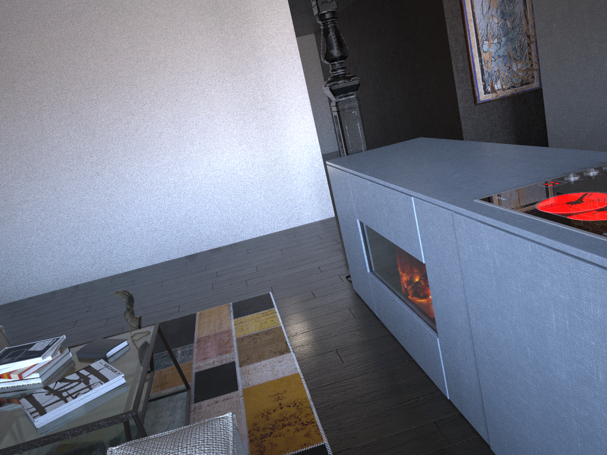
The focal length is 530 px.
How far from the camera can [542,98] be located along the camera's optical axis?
18.2 ft

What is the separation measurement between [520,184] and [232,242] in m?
3.98

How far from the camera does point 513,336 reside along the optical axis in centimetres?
134

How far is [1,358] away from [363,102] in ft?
24.1

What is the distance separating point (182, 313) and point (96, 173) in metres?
2.01

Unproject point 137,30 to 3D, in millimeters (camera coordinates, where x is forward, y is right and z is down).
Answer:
(4737, -1493, -1807)

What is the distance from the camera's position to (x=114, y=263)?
16.8ft

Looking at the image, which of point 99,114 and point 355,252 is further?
point 99,114

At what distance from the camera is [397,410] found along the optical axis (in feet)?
6.67

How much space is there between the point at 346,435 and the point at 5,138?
4.28 m

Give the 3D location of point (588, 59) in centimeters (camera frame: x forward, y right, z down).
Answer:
(402, 218, -131)

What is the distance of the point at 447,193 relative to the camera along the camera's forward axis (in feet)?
5.40

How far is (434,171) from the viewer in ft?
6.70

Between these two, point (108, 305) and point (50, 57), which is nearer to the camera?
point (108, 305)

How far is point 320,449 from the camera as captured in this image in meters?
1.90

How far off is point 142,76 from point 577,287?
15.0ft

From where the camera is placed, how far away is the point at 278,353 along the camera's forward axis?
2.71m

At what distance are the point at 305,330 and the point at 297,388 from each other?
606 millimetres

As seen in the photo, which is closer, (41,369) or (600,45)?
(41,369)

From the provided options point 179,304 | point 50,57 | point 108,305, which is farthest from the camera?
point 50,57

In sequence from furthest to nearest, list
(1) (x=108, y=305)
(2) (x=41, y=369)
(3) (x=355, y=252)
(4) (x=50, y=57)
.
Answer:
1. (4) (x=50, y=57)
2. (1) (x=108, y=305)
3. (3) (x=355, y=252)
4. (2) (x=41, y=369)

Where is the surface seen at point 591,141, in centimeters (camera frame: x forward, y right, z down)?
(423, 231, -72)

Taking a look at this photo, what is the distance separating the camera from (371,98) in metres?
8.12
